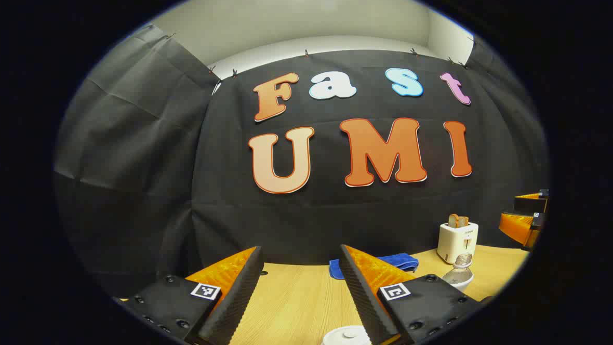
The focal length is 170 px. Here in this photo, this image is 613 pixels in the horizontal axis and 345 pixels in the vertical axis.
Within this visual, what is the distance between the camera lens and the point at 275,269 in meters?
0.585

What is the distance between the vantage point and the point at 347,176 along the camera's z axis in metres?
0.644

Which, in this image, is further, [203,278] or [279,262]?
[279,262]

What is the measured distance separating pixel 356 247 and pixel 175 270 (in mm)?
797

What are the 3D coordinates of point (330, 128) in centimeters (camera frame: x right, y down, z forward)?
(10.5, -21.5, 68.9)

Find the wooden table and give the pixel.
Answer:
(300, 310)

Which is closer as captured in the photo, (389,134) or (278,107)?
(389,134)

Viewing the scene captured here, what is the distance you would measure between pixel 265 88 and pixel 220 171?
1.820 feet

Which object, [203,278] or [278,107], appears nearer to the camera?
[203,278]

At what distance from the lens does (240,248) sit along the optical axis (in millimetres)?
659

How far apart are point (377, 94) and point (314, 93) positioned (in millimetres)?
309

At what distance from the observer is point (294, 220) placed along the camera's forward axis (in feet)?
2.163

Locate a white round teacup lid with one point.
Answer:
(346,341)

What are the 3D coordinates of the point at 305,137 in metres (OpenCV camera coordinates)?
(-0.003, -0.166, 0.690)

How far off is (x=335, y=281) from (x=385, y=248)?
26.4cm

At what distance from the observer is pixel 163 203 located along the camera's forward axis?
0.474 metres

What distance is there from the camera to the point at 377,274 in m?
0.083

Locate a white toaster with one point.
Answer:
(457, 240)

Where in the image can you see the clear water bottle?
(460,271)

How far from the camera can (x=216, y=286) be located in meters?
0.064

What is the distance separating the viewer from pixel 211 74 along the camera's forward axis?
0.824 m
